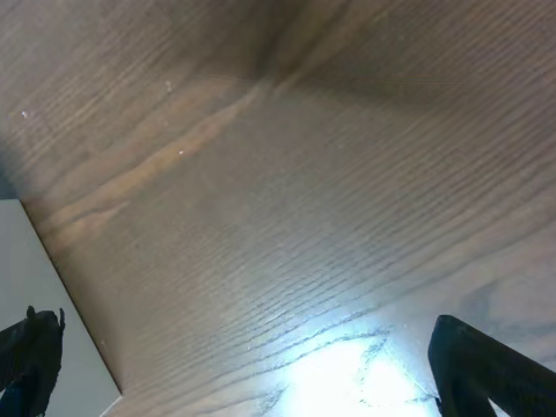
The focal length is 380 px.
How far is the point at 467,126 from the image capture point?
245 millimetres

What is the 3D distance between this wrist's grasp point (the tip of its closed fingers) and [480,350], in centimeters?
5.2

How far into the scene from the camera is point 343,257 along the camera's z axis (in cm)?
26.4

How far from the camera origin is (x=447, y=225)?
25.1 centimetres

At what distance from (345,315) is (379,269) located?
0.040 metres

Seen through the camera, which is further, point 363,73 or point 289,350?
point 289,350

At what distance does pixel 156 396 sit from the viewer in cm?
29.7

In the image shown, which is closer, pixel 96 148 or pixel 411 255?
pixel 411 255

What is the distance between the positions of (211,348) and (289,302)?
0.236 ft

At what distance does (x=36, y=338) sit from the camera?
3.14 inches

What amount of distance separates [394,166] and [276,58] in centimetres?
10.9

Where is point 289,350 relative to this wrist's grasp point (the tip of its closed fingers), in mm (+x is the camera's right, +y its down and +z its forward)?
(17, 69, 181)

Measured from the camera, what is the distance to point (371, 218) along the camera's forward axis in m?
0.259

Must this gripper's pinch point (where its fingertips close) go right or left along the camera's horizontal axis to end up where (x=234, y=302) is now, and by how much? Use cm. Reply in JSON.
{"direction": "left", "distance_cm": 2.4}

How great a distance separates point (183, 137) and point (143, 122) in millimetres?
36

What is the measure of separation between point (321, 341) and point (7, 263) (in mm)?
240

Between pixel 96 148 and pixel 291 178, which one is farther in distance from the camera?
pixel 96 148

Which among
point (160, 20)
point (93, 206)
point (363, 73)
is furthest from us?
point (93, 206)

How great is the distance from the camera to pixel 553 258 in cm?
24.3

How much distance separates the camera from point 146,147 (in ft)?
0.926

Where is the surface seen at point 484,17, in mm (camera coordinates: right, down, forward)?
(125, -116, 239)

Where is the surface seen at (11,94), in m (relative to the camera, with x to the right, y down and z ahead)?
(-0.229, -0.098, 0.300)

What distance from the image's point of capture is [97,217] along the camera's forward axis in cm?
29.4

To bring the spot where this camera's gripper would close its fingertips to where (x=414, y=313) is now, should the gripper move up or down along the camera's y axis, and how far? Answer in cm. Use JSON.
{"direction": "down", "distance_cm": 3.5}

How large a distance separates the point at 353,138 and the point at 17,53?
285 mm

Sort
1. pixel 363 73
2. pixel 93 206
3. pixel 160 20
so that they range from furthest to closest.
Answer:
pixel 93 206 → pixel 160 20 → pixel 363 73

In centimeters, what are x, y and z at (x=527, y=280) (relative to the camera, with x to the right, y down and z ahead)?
(15.4, 4.5, 24.6)
